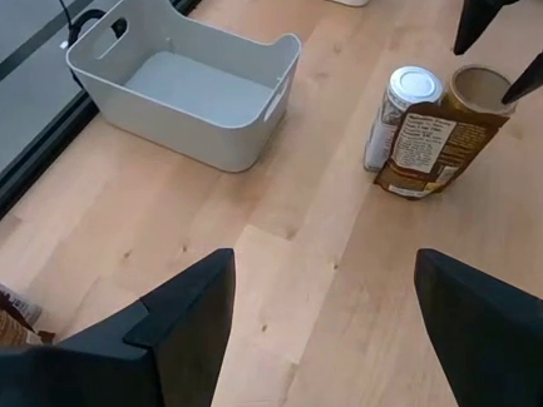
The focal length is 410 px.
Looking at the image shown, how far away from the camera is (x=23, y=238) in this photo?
1.219 feet

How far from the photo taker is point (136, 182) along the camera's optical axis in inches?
15.92

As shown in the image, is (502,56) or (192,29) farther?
(502,56)

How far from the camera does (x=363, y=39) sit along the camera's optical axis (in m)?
0.523

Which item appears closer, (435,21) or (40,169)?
(40,169)

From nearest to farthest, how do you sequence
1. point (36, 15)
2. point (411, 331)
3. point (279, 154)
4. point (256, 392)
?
1. point (256, 392)
2. point (411, 331)
3. point (279, 154)
4. point (36, 15)

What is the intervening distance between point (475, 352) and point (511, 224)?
0.374 meters

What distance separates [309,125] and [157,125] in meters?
0.162

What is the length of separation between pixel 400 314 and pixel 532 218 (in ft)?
0.588

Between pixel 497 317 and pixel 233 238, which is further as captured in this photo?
pixel 233 238

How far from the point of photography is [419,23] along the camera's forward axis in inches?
21.36

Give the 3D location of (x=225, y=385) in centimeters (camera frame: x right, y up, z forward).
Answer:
(-3.6, -14.1, 31.6)

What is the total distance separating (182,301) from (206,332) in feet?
0.036

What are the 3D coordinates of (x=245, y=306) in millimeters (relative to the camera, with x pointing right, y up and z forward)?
(-22, -87, 347)

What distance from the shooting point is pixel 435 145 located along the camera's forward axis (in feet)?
1.117

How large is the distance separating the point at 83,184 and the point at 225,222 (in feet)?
0.474

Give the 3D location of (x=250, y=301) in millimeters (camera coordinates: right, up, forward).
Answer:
(-18, -84, 350)

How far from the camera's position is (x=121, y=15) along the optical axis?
419 mm

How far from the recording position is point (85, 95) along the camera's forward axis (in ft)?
1.425

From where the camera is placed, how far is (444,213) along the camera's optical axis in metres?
0.398

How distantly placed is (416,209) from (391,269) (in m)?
0.072

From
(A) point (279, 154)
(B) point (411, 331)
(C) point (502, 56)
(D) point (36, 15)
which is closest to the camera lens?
(B) point (411, 331)

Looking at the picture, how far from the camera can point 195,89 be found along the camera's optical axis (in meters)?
0.464
